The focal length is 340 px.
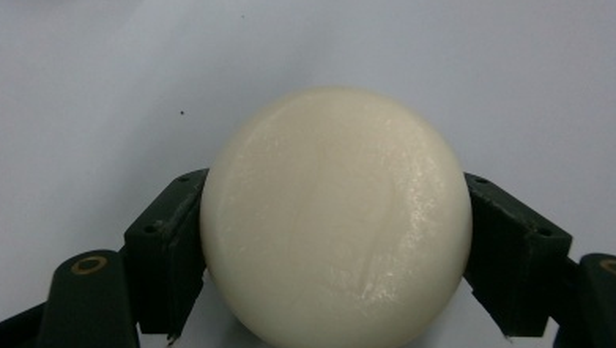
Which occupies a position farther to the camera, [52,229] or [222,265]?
[52,229]

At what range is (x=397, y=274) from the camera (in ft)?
0.233

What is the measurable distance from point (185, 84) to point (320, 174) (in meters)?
0.084

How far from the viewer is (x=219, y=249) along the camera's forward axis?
0.073 meters

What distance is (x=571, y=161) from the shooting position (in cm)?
12.6

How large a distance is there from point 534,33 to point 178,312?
6.34 inches

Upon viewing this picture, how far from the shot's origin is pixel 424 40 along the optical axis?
138 mm

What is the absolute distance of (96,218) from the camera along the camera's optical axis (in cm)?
11.8

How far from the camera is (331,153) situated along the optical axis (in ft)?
0.250

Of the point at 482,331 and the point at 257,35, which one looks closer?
the point at 482,331

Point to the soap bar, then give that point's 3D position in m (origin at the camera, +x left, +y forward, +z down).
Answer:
(336,221), at (-0.006, 0.073, 0.010)

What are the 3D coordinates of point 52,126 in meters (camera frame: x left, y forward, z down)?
(0.097, 0.126, -0.018)

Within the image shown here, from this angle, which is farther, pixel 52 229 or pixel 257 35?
pixel 257 35

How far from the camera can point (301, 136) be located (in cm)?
7.8

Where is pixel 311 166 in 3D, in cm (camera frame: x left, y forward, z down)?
(-0.1, 7.5, -0.2)

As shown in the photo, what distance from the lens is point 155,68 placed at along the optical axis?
13.3 cm

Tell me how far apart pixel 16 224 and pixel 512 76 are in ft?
0.629

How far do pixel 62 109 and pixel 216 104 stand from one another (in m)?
0.060
